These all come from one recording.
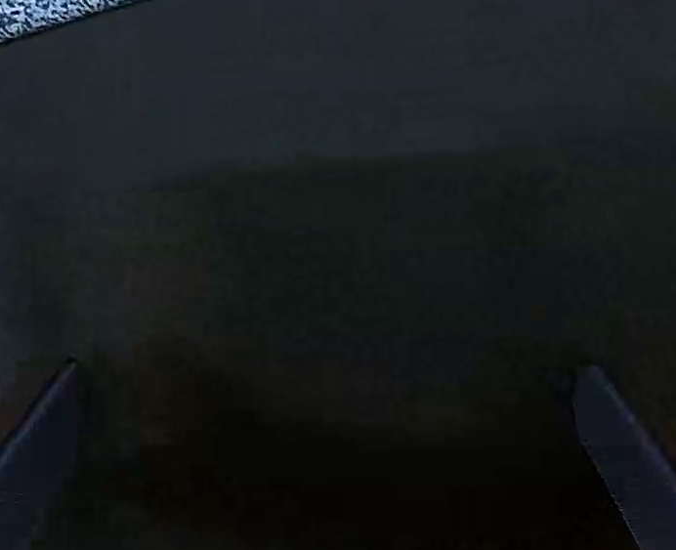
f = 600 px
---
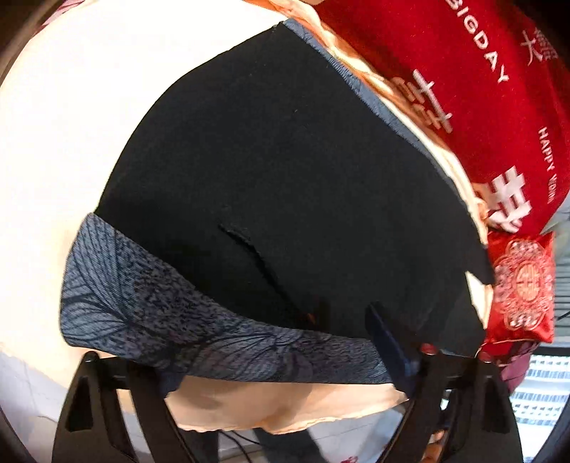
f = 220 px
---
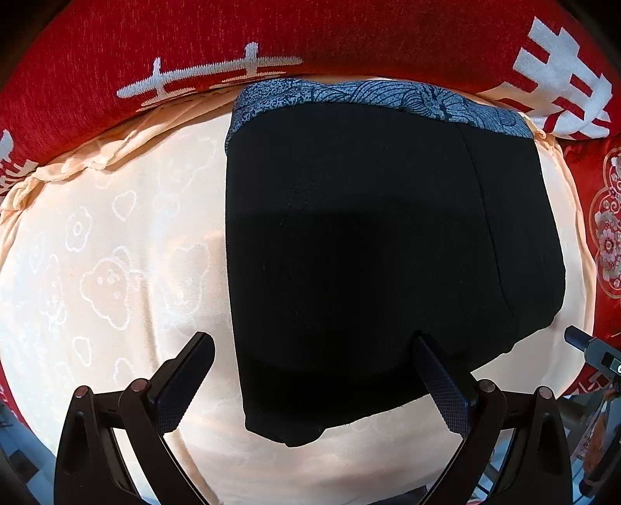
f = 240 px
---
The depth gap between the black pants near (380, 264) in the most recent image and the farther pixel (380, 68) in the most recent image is 5.5 centimetres.
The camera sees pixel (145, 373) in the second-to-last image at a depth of 5.4 centimetres.
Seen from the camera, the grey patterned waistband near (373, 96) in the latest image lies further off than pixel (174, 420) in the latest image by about 6.8 centimetres.
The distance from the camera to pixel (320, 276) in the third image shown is 12.0 centimetres.
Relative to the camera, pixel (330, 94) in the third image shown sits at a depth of 13.1 centimetres.
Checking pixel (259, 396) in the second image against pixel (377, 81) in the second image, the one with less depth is pixel (259, 396) in the second image.
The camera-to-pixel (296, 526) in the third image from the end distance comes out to 11.6 centimetres.
